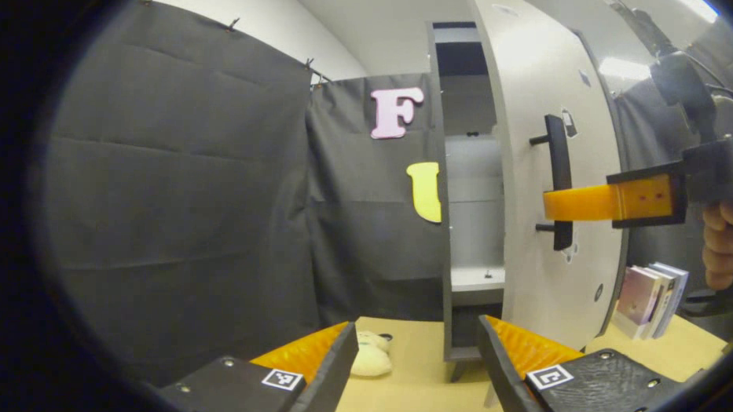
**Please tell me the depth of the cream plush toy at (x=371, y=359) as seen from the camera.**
531 millimeters

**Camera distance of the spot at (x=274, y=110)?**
1049 millimeters

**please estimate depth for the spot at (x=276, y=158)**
1050 millimeters

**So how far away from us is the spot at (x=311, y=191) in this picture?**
1182 millimeters

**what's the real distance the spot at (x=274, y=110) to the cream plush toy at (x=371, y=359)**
1160 millimeters

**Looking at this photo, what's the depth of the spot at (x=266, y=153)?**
997 millimeters

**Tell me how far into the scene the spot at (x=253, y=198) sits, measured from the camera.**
918 millimeters

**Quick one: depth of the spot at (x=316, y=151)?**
1202 millimeters

